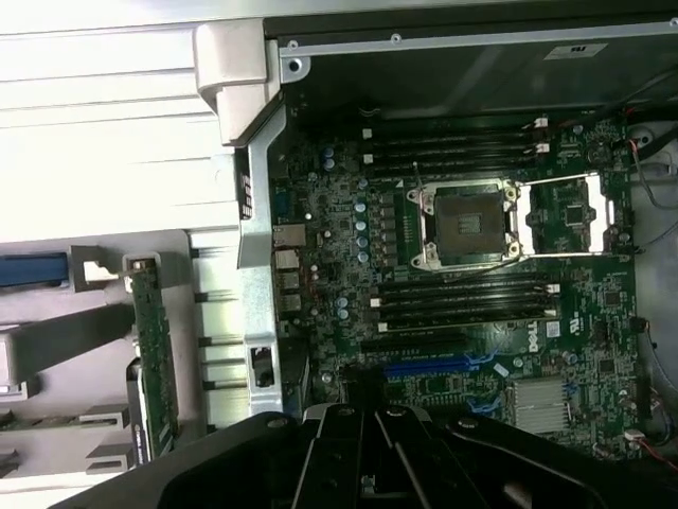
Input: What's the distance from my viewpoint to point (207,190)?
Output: about 36.9 cm
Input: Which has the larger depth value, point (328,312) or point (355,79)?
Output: point (328,312)
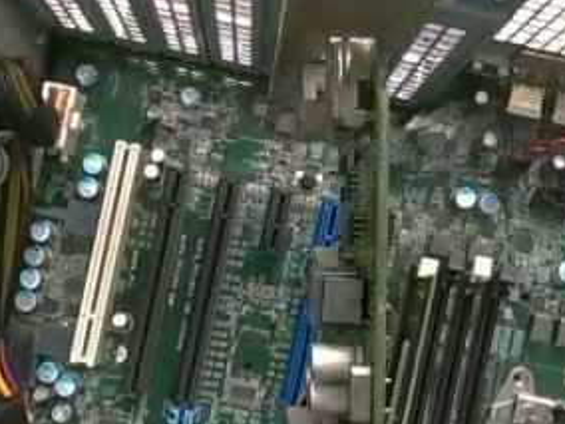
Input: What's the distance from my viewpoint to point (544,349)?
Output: about 31.1 cm
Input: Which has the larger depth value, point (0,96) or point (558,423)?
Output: point (558,423)
